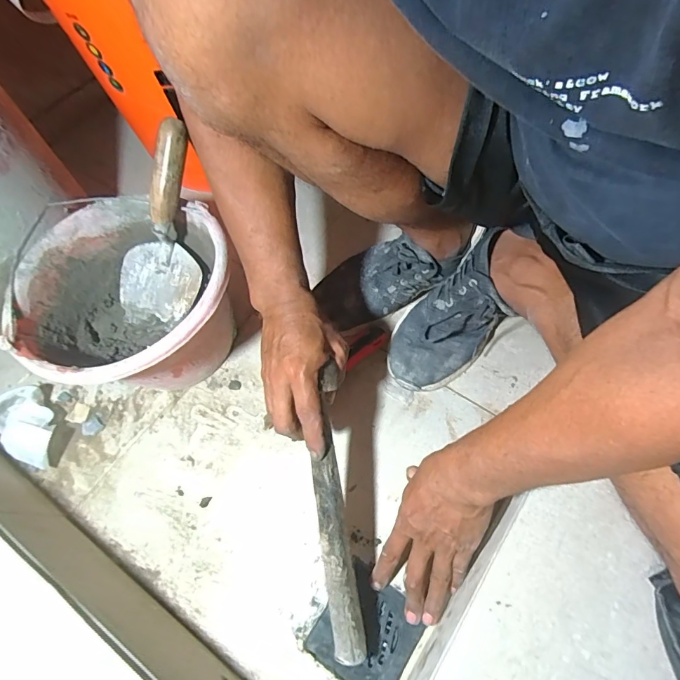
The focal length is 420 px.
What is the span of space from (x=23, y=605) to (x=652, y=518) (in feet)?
1.730

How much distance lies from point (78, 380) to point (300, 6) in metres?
0.400

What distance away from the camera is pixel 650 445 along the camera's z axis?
0.211 meters

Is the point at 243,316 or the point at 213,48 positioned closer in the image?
the point at 213,48

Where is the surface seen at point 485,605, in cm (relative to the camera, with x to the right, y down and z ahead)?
(12.6, 22.7, 34.1)

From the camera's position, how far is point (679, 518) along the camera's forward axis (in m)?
0.251

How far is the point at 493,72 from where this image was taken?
0.225m

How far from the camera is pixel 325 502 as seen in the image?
1.411 ft

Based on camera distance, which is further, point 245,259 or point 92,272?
point 92,272

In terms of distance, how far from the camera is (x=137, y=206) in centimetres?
56.2

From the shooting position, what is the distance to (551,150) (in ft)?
0.879

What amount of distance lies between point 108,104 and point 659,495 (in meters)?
1.099

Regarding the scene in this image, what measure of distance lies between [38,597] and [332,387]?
324 millimetres

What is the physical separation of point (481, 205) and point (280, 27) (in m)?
0.214

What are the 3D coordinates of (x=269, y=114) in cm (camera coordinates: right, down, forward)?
(-4.0, -13.4, 26.0)

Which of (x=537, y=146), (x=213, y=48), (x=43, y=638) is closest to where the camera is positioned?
(x=213, y=48)

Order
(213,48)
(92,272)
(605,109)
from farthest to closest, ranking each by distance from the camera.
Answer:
(92,272)
(213,48)
(605,109)

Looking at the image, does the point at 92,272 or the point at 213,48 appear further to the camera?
the point at 92,272

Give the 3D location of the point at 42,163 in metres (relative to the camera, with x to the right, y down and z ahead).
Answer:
(-0.379, -0.226, 0.584)

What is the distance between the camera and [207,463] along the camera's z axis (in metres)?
0.548

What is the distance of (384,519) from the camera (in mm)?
490

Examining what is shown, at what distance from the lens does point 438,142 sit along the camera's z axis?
0.287 meters

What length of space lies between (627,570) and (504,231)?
0.365m
